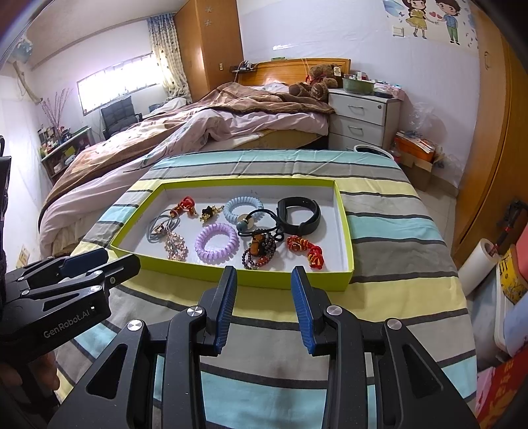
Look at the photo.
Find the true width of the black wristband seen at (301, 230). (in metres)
0.050 m.

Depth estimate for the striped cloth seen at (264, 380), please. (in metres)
0.122 m.

